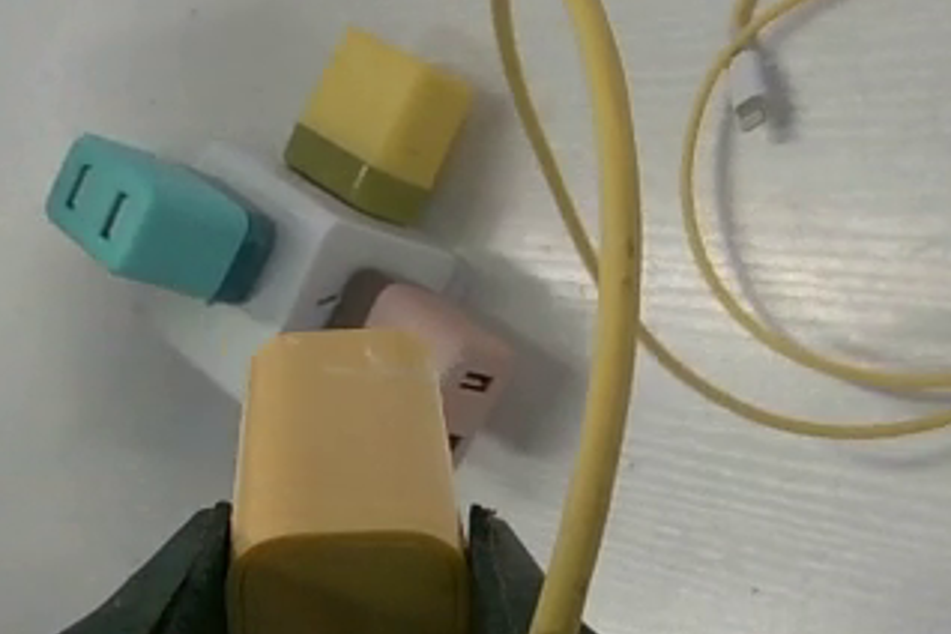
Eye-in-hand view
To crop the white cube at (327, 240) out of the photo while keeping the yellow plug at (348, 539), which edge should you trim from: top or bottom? Top.
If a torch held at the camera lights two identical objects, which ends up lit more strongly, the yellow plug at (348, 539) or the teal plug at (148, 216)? The yellow plug.
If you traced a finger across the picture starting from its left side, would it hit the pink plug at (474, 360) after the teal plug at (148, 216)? Yes.
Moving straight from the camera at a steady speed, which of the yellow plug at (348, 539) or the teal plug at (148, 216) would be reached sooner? The yellow plug.
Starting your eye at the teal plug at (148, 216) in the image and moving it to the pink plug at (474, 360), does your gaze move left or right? Right.
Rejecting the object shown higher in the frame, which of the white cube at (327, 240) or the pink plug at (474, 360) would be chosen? The pink plug.
